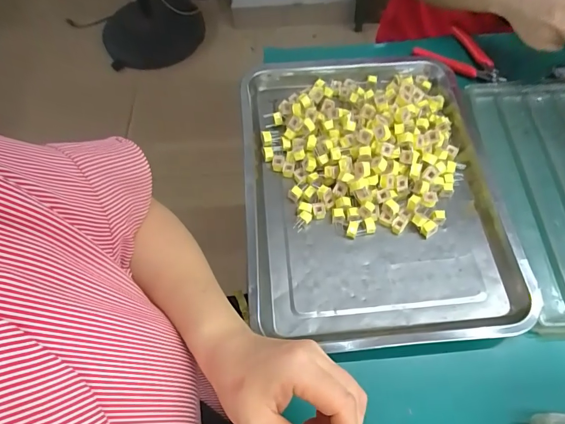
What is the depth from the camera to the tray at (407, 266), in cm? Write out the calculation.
Edges: (248, 293), (540, 293)
Real size across the line of sight ≈ 33.9 cm
Size in pixels = 540 - 248 = 292 px
Focal length ≈ 380 px
Distance = focal length · real size / size in pixels = 380 · 33.9 / 292 = 44.1 cm
